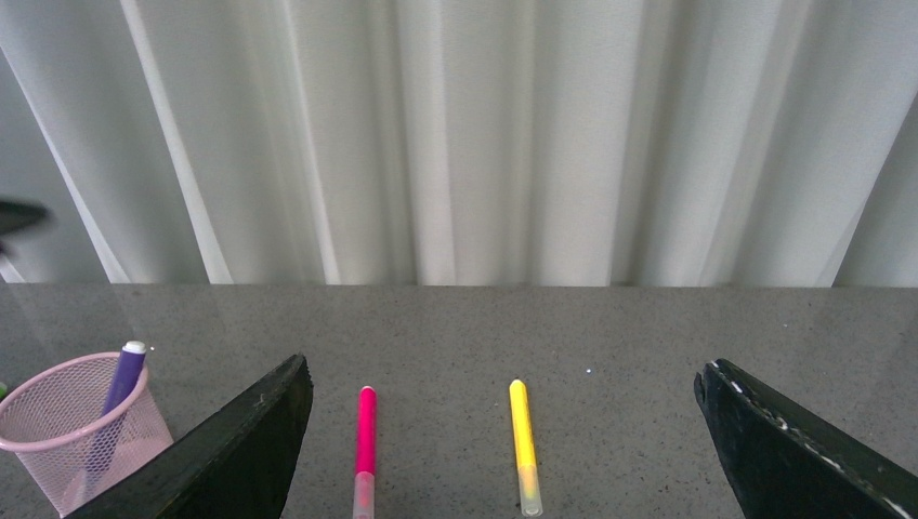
Moving forward 200mm along where it's aimed, does the hand stay short of the cup at (65,444)? (yes/no)

No.

Need the vertical delta between the gripper's pointing axis and the pink pen at (365,434) in end-effector coordinates.

Down: 237mm.

what in-plane offset gets the end effector aligned with the cup at (65,444) in the wrist cam view

Left: 246mm and down: 143mm.

The pink pen at (365,434) sits on which side of the fingers, left or right?

Left.

